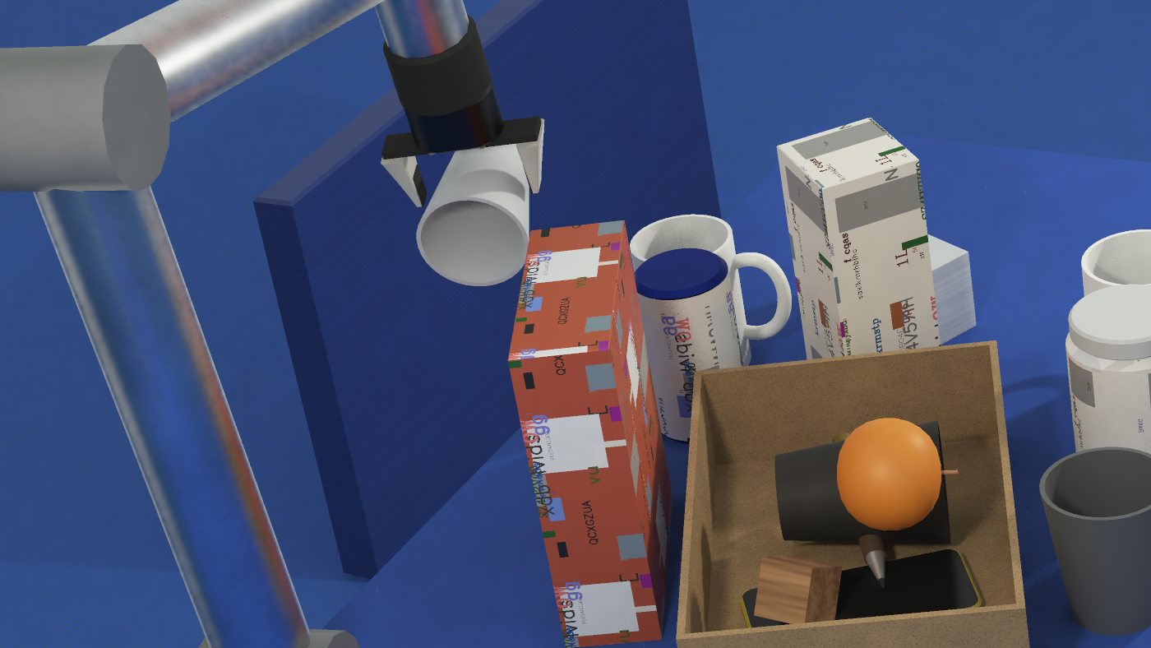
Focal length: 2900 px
Relative to the camera, the block near column 797, row 590 sits at a depth of 1.74 m.
As the crow flies, the box near column 593, row 433 to the block near column 797, row 590 is 0.16 m.
The segment joining the cup near column 476, row 226 and the spot at pixel column 634, row 385 has a length of 0.23 m.
The Euclidean distance from the spot at pixel column 361, row 480 to the spot at pixel column 436, row 432 measures 0.15 m.
The vector from the spot at pixel column 1035, row 234 to the spot at pixel column 1084, row 233 has a length of 0.04 m.
From where the picture was taken, the box near column 593, row 433 is about 1.73 m away.
